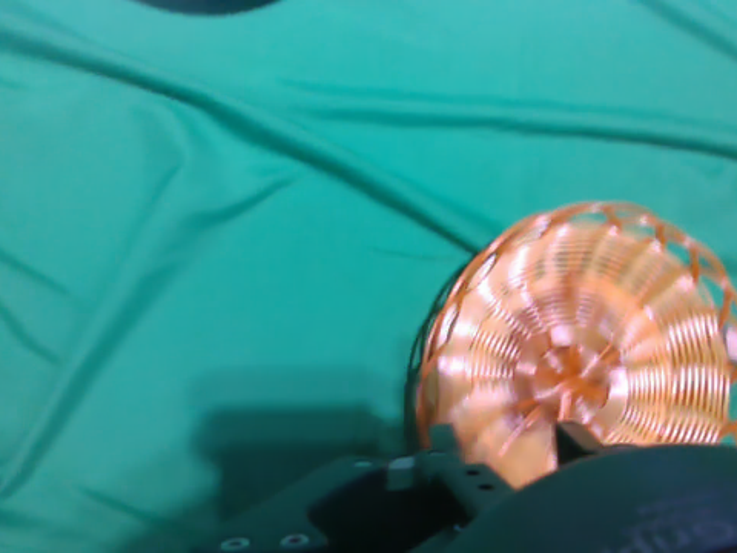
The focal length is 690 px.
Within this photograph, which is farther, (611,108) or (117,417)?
(611,108)

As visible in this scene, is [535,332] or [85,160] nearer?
[85,160]

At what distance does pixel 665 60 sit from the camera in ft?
1.520

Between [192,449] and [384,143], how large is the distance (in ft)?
0.695

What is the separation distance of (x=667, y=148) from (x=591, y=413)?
0.185m

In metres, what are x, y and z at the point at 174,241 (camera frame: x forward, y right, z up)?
(0.397, -0.110, 0.020)

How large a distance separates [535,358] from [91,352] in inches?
10.32

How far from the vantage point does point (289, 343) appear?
0.412m

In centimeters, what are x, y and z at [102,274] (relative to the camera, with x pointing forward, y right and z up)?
(38.9, -14.7, 0.1)

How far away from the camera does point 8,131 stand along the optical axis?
37.9cm

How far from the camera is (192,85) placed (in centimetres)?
39.8

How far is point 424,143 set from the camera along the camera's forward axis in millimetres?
429

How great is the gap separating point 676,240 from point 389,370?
194 mm

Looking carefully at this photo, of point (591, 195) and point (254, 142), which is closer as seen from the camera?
point (254, 142)

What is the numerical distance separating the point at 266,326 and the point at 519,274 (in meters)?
0.156

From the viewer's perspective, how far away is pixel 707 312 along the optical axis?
436 millimetres

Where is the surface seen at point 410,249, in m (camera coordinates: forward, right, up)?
(0.427, 0.026, 0.017)

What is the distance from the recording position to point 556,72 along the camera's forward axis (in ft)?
1.466

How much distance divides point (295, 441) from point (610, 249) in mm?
226

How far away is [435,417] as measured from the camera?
0.400m

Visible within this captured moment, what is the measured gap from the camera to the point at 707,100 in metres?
0.470
